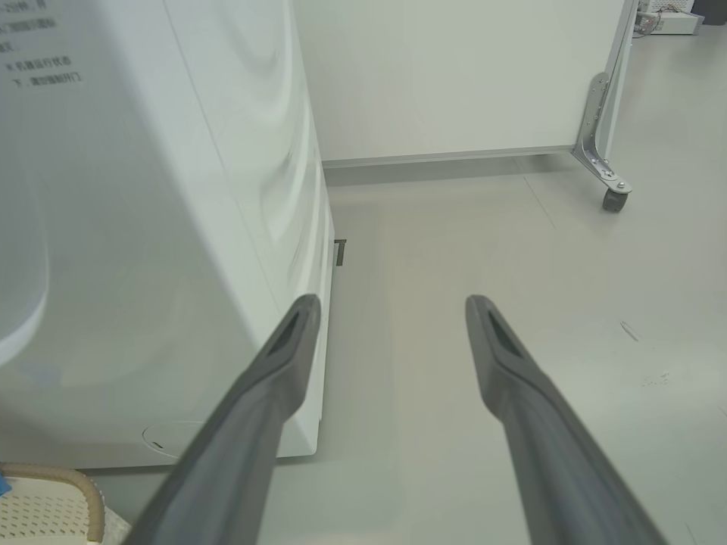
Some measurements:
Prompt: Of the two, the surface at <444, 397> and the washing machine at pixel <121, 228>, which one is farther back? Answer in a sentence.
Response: Between the washing machine at pixel <121, 228> and the surface at <444, 397>, the one that lies farther from the camera is the surface at <444, 397>.

